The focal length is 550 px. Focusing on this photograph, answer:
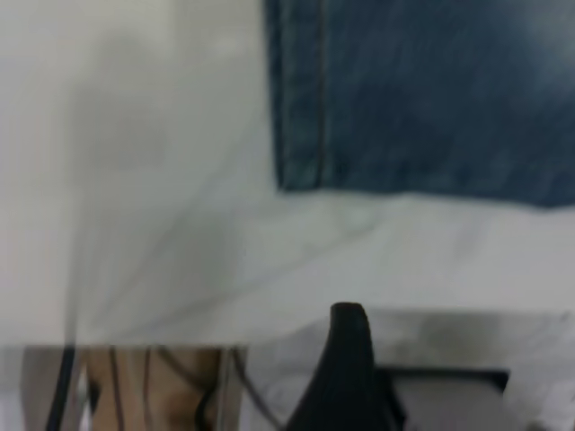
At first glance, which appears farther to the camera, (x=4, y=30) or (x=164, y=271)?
(x=164, y=271)

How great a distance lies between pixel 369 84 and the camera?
0.764 feet

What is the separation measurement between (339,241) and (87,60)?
0.442ft

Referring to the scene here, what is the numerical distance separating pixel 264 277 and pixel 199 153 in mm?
68

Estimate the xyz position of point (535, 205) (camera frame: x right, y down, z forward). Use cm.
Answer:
(11.6, -0.8, 26.7)

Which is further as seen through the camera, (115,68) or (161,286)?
(161,286)

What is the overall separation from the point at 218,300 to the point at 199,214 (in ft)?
0.15

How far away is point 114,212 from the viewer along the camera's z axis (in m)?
0.24

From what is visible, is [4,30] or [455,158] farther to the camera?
[455,158]

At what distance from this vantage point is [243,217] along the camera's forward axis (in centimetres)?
25.4

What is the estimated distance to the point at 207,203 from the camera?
0.25m

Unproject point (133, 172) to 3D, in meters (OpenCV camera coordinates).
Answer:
(-0.070, -0.021, 0.240)

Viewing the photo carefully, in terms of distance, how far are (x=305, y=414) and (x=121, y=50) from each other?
7.19 inches

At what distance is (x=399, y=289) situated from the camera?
0.28 metres

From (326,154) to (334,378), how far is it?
15.7cm

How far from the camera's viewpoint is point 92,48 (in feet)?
0.71

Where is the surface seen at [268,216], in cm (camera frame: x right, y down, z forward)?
(-1.2, -0.2, 25.5)

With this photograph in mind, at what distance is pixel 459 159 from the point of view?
0.25m

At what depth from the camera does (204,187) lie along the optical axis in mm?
247

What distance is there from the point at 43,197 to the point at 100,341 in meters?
0.08

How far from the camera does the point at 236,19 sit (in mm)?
223
